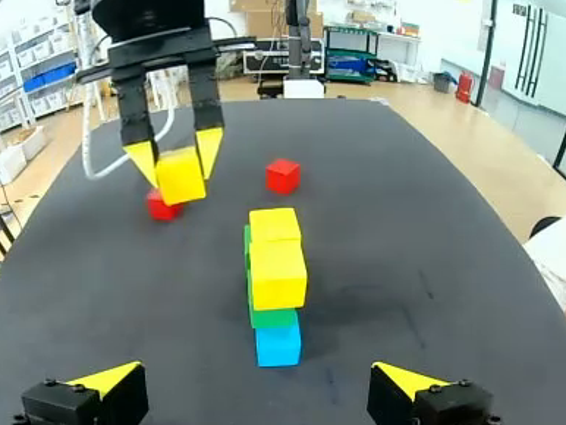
What's the actual width across the yellow cube at [277, 261]?
=> around 3.0 cm
